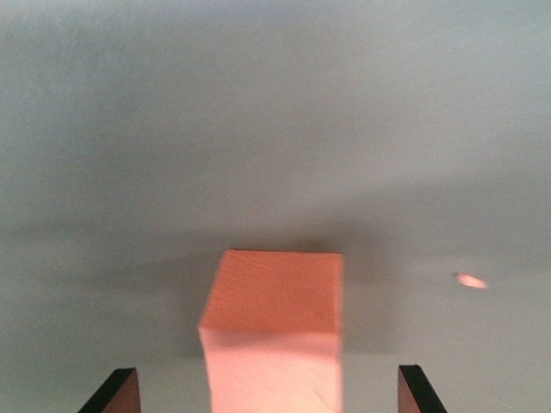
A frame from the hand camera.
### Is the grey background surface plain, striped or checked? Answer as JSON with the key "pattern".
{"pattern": "plain"}

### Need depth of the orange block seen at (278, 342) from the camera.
7.1 inches from the camera.

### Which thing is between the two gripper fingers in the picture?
An orange-red block

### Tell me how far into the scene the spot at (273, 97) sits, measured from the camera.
Close to 8.0 inches.

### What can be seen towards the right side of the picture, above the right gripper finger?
It is a small, pinkish-orange oval object or spot on the grey surface.

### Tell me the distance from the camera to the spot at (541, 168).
That's 7.9 inches.

